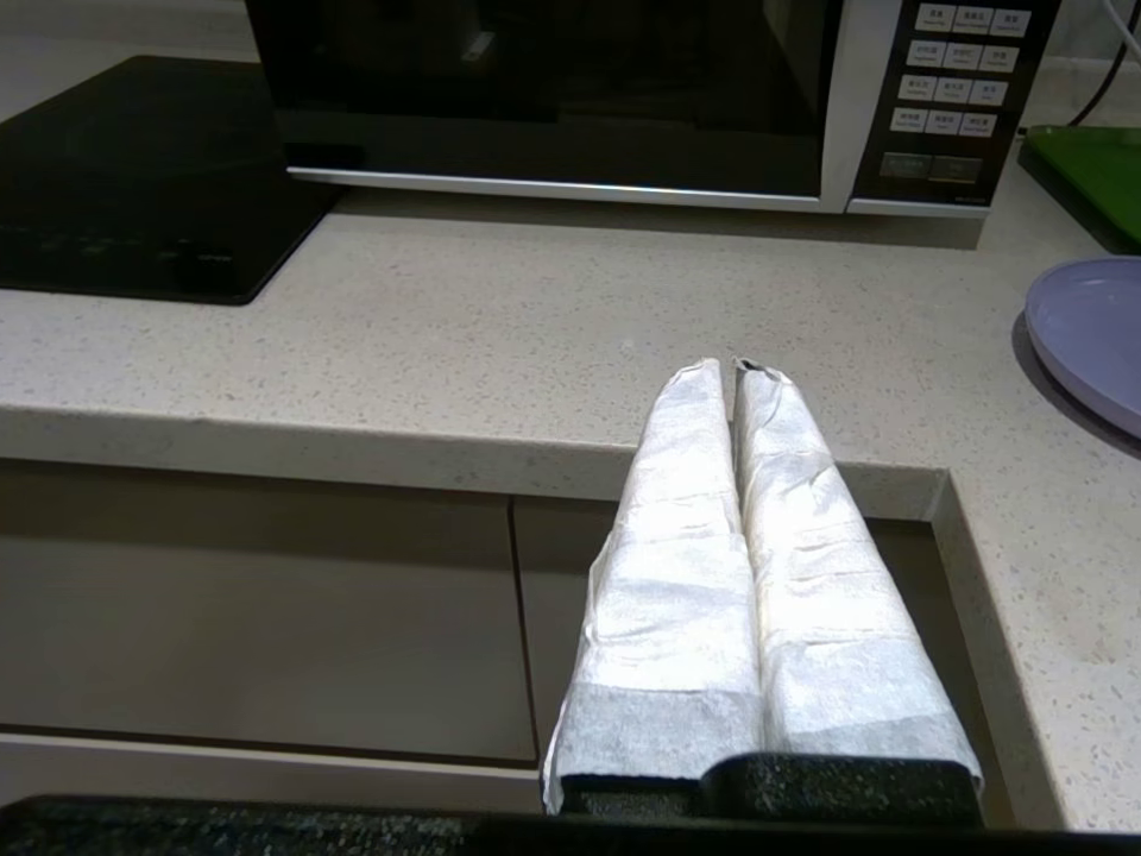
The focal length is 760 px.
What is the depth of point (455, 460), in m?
0.37
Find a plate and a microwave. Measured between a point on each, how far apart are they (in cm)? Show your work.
Plate: at (1117, 307), depth ≈ 46.2 cm
Microwave: at (779, 105), depth ≈ 47.2 cm
Difference across the image ≈ 24.2 cm
Depth difference = 47.2 - 46.2 = 1.0 cm
Straight-line distance = √(difference across the image² + depth difference²) = √(24.2² + 1.0²) = 24.2 cm
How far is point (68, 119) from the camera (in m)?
0.63
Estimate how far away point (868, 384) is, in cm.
40.0
